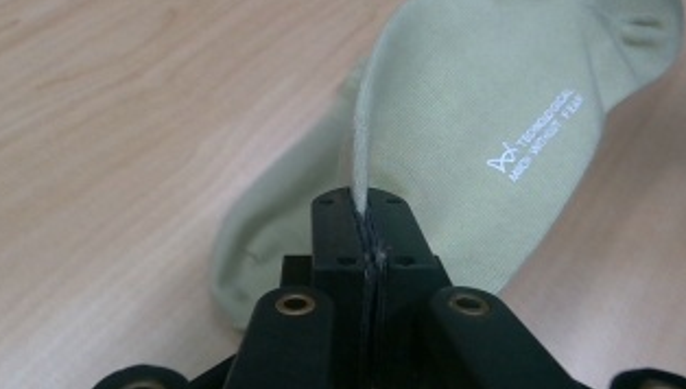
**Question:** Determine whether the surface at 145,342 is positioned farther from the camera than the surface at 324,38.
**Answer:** No.

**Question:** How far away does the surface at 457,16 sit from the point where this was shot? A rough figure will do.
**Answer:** 0.15 metres.

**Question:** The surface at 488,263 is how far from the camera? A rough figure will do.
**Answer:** 0.12 metres.

